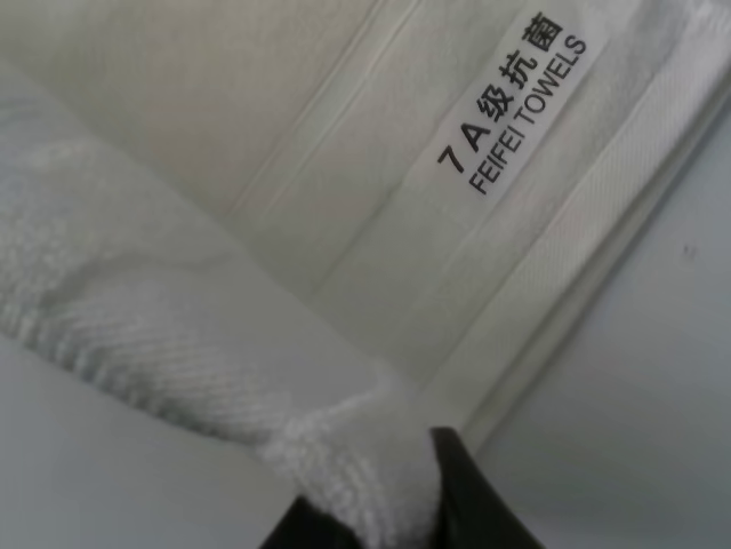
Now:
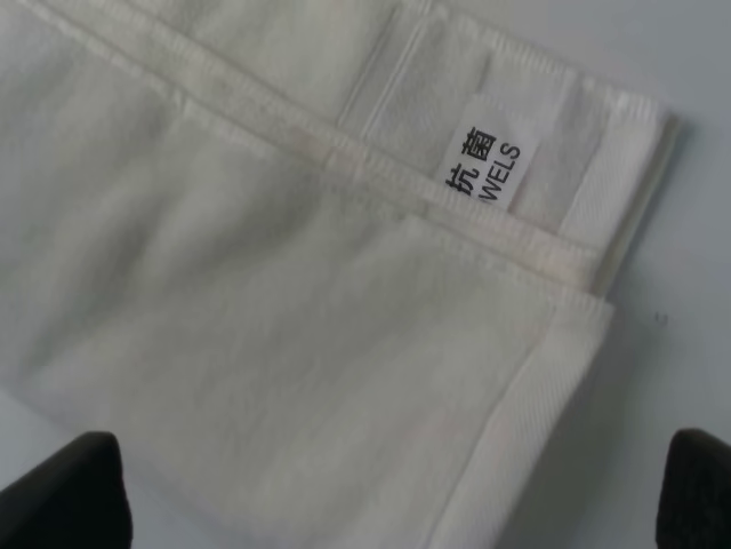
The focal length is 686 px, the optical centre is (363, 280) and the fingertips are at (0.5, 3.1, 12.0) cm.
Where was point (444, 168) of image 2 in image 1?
[500, 53]
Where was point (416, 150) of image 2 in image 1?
[474, 24]
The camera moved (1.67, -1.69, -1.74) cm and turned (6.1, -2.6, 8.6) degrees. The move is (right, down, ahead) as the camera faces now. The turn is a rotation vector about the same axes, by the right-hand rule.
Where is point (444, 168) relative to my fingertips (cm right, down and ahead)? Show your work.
Match in image 1: (500, 53)
Lens distortion: small
With the camera's turn undone = (500, 53) rotated by (-6.1, 2.6, -8.6) degrees = (498, 110)
Shift in y = 110 - 168 = -58 px
Pixels from centre = 110 - 280 = -170 px
Depth = (focal length * move down - pixels from centre * move ahead) / shift = (686 * (-1.69) - (-170) * (-1.74)) / (-58) = (-1159.34 - 295.8) / (-58) = -1455.14 / (-58) = 25.1 cm
Right of the camera = (x - centre x) * depth / focal length = (444 - 363) * 25.1 / 686 = 3.0 cm
Down from the camera = (y - centre y) * depth / focal length = (168 - 280) * 25.1 / 686 = -4.1 cm
Offset = (right, down, depth) - fingertips = (3.0, -4.1, 25.1) - (0.5, 3.1, 12.0) = (2.5, -7.2, 13.1) cm
Would the fingertips close on that exact spot? no
